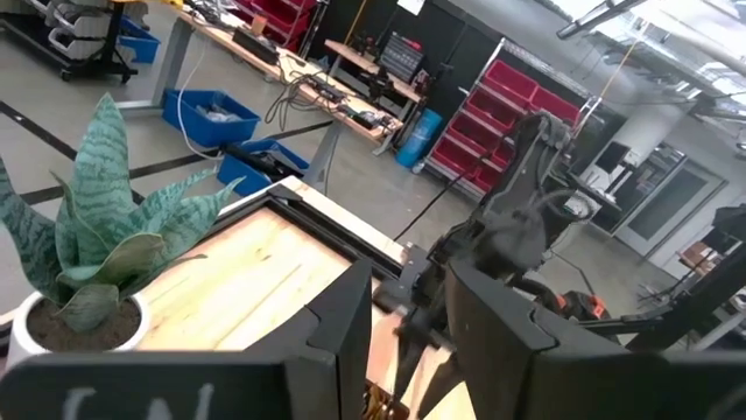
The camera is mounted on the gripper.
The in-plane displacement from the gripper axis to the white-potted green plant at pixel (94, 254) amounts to 233 mm left and 76 mm down.
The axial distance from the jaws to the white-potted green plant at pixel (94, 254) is 169 mm.
